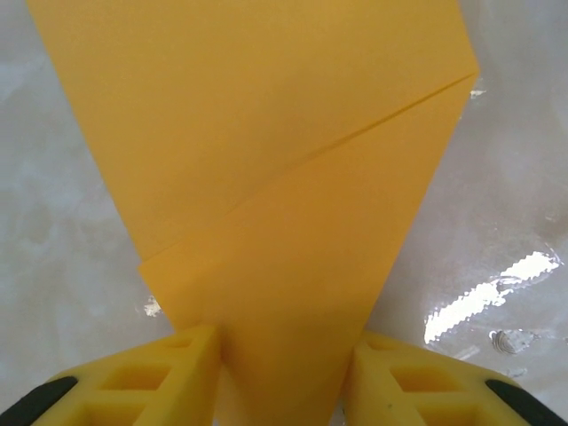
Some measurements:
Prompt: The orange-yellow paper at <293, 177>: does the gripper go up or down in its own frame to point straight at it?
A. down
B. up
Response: B

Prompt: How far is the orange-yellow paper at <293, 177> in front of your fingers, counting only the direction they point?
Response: 0.009 m

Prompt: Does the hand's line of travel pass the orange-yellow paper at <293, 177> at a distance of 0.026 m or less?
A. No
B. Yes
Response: A

